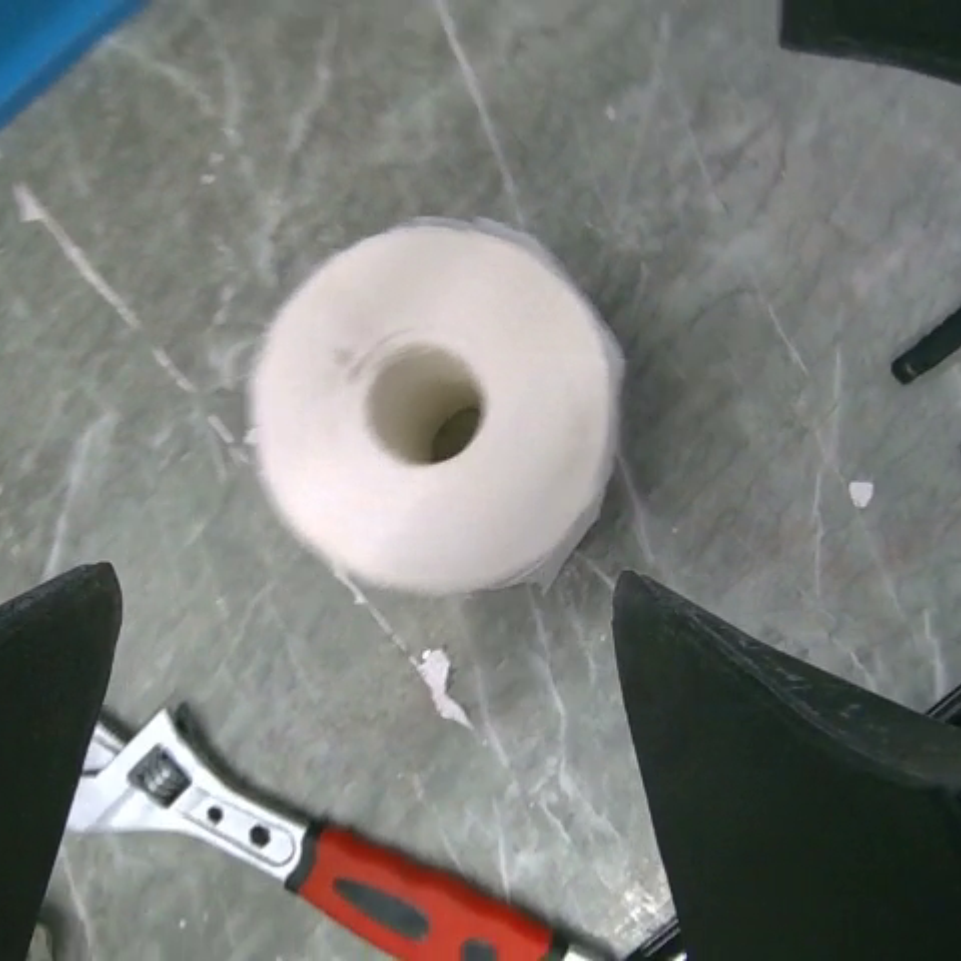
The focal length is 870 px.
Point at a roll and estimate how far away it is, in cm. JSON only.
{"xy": [433, 389], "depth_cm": 27.2}
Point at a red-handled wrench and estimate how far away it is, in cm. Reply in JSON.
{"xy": [391, 899], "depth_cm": 33.1}
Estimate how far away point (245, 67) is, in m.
0.396
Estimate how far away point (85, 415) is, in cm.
39.6
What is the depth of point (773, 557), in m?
0.328
